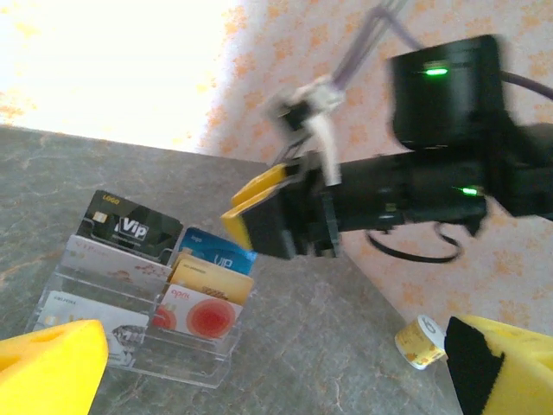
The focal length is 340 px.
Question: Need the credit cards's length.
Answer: About 90 mm.

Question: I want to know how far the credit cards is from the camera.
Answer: About 362 mm.

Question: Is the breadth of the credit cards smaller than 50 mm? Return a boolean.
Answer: True

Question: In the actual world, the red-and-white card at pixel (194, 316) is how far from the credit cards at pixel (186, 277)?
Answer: About 46 mm.

